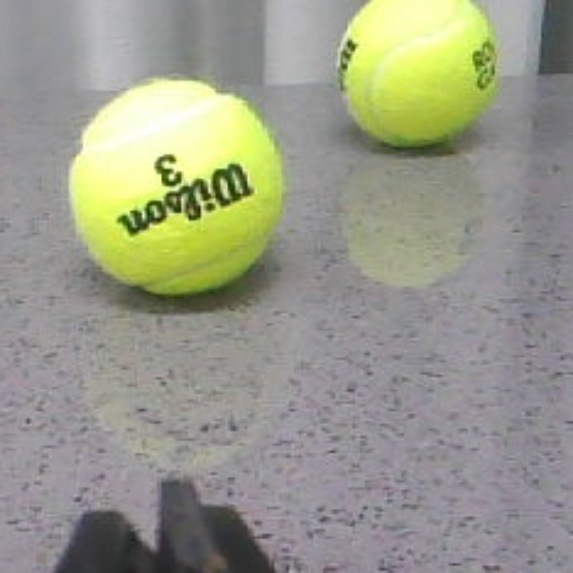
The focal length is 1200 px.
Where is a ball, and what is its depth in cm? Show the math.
Pixel: (179, 175)
Edge pixels: (176, 79), (176, 295)
Size in pixels = 295 − 79 = 216 px
Real size ≈ 6.7 cm
Depth = focal length × real size / size in pixels = 1200 × 6.7 / 216 = 37.2 cm
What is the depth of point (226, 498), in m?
0.279
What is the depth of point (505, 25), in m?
0.638
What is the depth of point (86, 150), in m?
0.372
